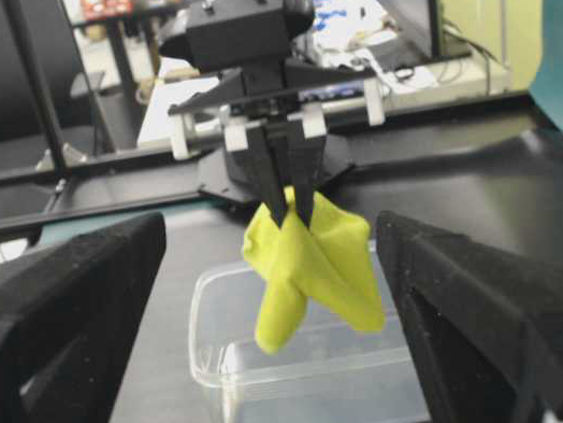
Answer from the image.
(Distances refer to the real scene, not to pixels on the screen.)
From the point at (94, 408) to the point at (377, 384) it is 389 mm.
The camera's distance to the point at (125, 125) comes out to 2211 mm.
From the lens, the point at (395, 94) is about 1177 mm away.
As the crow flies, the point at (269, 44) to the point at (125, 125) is 1900 mm.
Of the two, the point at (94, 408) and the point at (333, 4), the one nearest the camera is the point at (94, 408).
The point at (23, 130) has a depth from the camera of 1799 mm.
